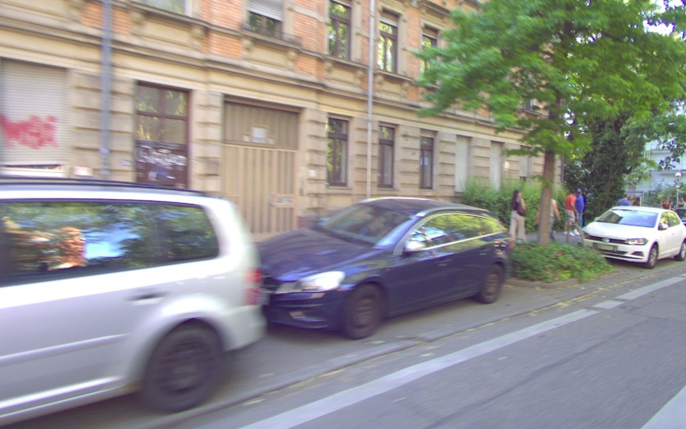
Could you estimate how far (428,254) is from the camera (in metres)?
5.76

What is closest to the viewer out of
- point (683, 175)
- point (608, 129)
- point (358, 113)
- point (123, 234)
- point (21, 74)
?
point (123, 234)

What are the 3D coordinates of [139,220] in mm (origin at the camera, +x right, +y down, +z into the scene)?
(-1488, 42, 3332)

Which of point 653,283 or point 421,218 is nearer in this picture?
point 421,218

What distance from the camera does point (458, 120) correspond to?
53.9 feet

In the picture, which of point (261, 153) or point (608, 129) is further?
point (608, 129)

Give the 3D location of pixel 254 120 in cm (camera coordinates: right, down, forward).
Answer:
(-229, -233, 1156)

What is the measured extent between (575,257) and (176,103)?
386 inches

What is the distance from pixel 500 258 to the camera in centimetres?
682

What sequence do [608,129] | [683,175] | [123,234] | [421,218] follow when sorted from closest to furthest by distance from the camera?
1. [123,234]
2. [421,218]
3. [608,129]
4. [683,175]

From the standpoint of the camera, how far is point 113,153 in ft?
30.5

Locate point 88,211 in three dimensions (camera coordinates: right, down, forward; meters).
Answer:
(-1.74, -0.02, 3.11)

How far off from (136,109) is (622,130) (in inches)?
949

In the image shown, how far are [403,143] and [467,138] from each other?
389 cm

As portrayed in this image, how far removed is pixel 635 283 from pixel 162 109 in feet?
34.2

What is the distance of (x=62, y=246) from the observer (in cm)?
384

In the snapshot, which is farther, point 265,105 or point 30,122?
point 265,105

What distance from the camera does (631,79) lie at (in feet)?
26.1

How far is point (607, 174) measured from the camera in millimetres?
24523

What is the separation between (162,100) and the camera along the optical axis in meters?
10.1

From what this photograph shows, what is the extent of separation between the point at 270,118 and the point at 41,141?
5.10 meters

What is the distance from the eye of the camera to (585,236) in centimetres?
1054

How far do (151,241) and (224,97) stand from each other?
8.25 meters
